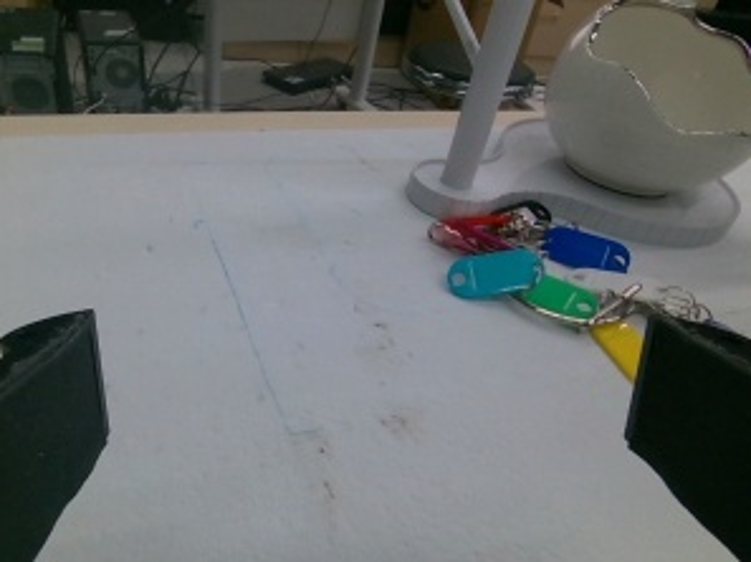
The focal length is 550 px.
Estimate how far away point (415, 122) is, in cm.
50.1
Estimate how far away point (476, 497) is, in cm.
19.4
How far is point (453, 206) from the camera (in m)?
0.332
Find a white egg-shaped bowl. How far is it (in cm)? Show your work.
Pixel: (625, 130)
Edges: (570, 46), (742, 161)
Apparent span = sqrt((742 - 570)^2 + (161 - 46)^2) = 207 px
True span ≈ 12.3 cm
Distance = focal length * true span / apparent span = 550 * 12.3 / 207 = 32.7 cm
